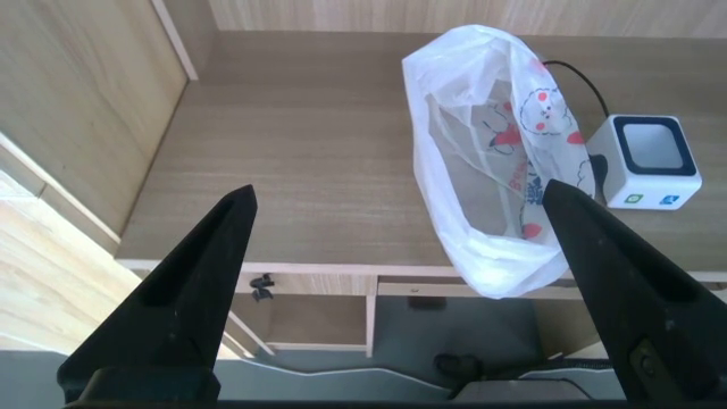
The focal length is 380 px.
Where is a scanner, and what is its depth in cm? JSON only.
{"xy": [649, 159], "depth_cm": 47.0}
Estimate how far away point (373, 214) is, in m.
0.492
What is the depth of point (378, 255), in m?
0.458
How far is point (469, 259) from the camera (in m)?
0.391
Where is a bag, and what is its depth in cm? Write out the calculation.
Pixel: (489, 170)
Edges: (452, 30), (545, 285)
Span in pixels = sqrt((545 - 452)^2 + (285 - 30)^2) = 271 px
Real span ≈ 34.0 cm
Distance = focal length * real span / span in pixels = 380 * 34.0 / 271 = 47.7 cm
